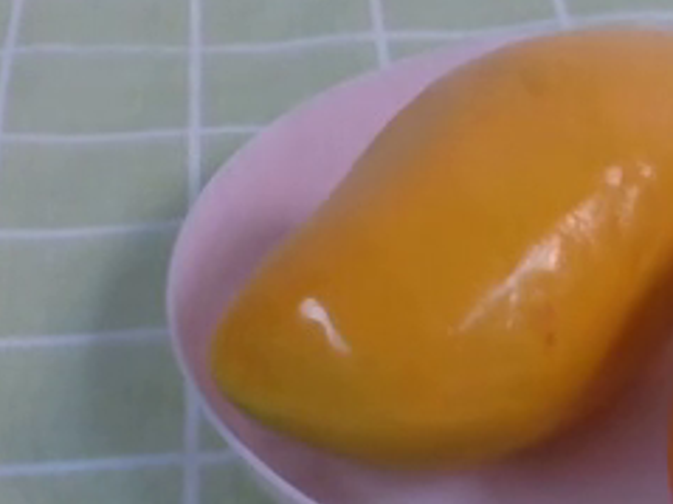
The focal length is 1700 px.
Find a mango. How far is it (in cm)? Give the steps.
Location: (536, 223)
Endpoints: (379, 135), (638, 373)
Size in the image = √((638 - 379)² + (373 - 135)²) = 352 px
Real size ≈ 6.2 cm
Depth = focal length · real size / size in the image = 1700 · 6.2 / 352 = 29.9 cm
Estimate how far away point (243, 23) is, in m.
0.43
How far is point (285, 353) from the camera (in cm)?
27.6
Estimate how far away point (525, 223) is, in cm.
27.7
